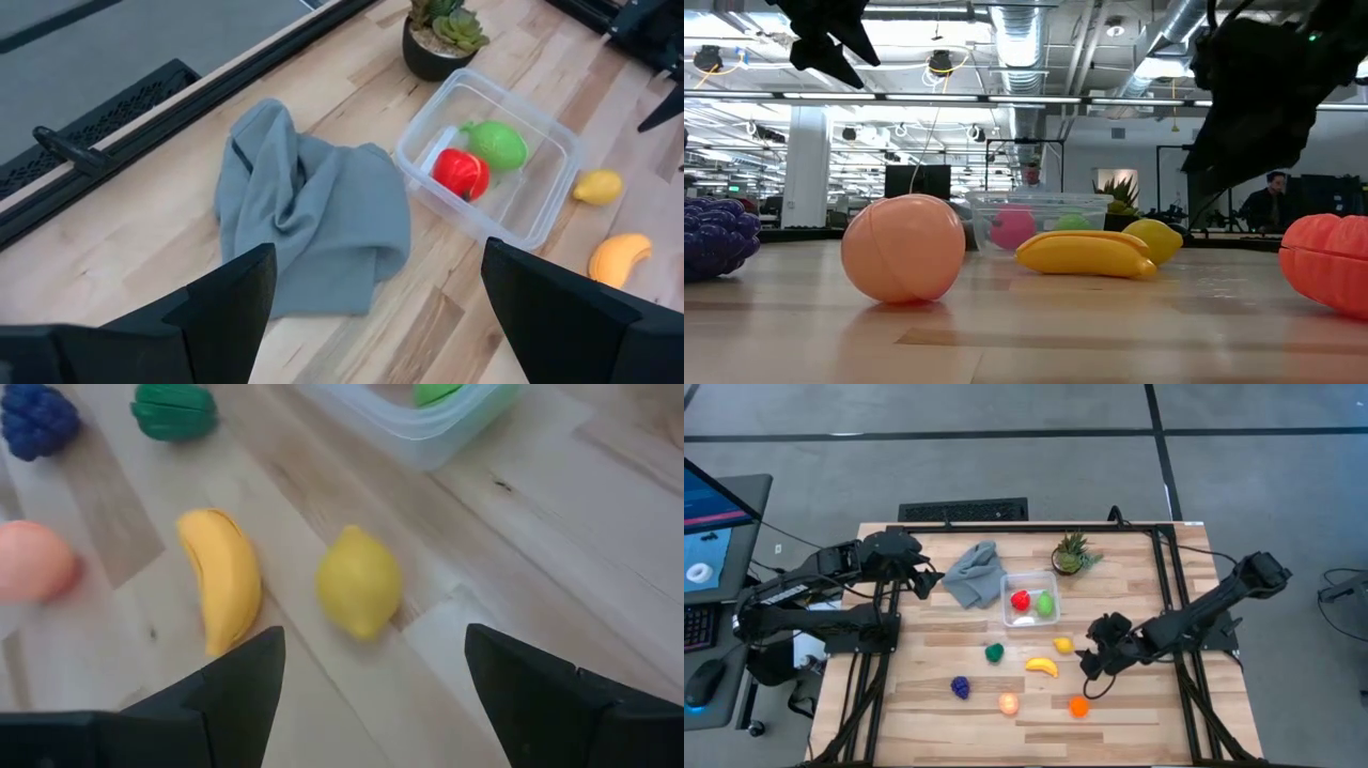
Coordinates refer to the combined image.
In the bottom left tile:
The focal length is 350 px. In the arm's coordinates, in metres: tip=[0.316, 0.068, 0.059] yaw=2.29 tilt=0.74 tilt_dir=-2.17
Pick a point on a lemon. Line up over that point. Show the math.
Lemon: pixel (359, 581)
Where the gripper would land: (397, 665)
Error right in the picture: about -0.012 m
Error up in the picture: about 0.033 m
Picture right, in the arm's axes = (cos(yaw), sin(yaw)) = (cos(2.29), sin(2.29)) = (-0.659, 0.752)
Picture up, in the arm's axes = (-sin(yaw), cos(yaw)) = (-0.752, -0.659)
Move = error right * picture right + error up * picture up = -0.012 * (-0.659, 0.752) + 0.033 * (-0.752, -0.659) = (-0.017, -0.031) m
New position = tip + move = (0.316, 0.068) + (-0.017, -0.031) = (0.299, 0.037) m
Length of the move = sqrt((-0.017)^2 + (-0.031)^2) = 0.035 m
Lined up to begin with (within 0.02 m)? 0.035 >= 0.02, so no
